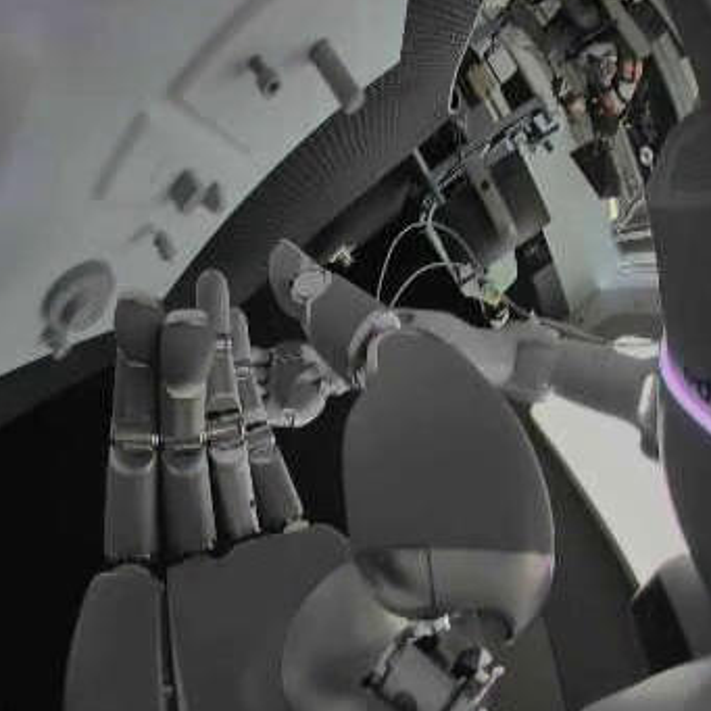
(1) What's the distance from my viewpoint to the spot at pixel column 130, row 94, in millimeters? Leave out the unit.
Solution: 82
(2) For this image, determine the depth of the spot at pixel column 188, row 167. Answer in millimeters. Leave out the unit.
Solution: 160
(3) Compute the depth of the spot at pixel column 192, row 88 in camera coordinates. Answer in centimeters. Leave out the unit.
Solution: 11
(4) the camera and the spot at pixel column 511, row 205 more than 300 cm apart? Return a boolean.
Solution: False
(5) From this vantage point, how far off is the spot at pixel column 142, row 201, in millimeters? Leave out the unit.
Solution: 147
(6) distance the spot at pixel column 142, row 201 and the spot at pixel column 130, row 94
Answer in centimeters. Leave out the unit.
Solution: 8
